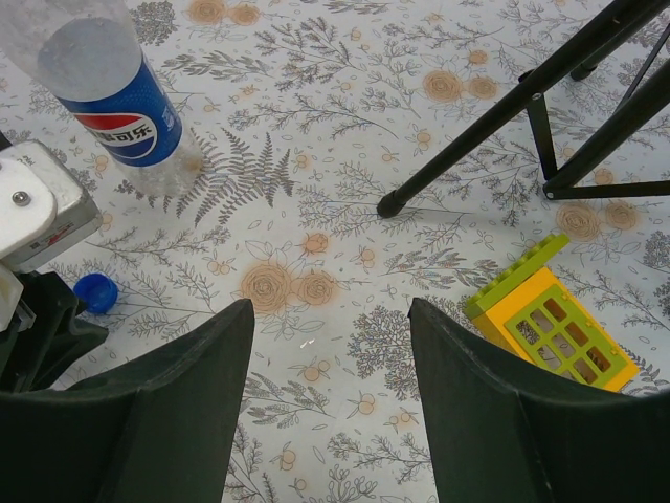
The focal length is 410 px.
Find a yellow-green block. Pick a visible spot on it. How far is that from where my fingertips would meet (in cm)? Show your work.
Where the fingertips would meet: pixel (331, 309), depth ≈ 14.9 cm
Yellow-green block: pixel (538, 256), depth ≈ 31.7 cm
Forward = object depth - fingertip depth = 31.7 - 14.9 = 16.8 cm
Right of the fingertips ≈ 15.9 cm
Down from the fingertips ≈ -1.9 cm
Straight-line distance = √(forward² + right² + down²) = √(16.8² + 15.9² + (-1.9)²) = 23.2 cm
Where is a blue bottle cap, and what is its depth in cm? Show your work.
Location: (94, 288)
Edges: (81, 277), (110, 306)
Apparent span = √((110 - 81)² + (306 - 277)²) = 41 px
Actual span ≈ 3.2 cm
Depth = focal length · actual span / apparent span = 410 · 3.2 / 41 = 32.0 cm
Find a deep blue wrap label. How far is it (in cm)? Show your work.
Location: (136, 123)
Edges: (98, 137), (165, 96)
Apparent span = √((165 - 98)² + (137 - 96)²) = 79 px
Actual span ≈ 5.1 cm
Depth = focal length · actual span / apparent span = 410 · 5.1 / 79 = 26.5 cm
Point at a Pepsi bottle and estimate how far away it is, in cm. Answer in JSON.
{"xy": [77, 46], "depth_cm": 20.4}
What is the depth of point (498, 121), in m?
0.244
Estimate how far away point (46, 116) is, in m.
0.385
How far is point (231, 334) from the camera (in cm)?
11.9
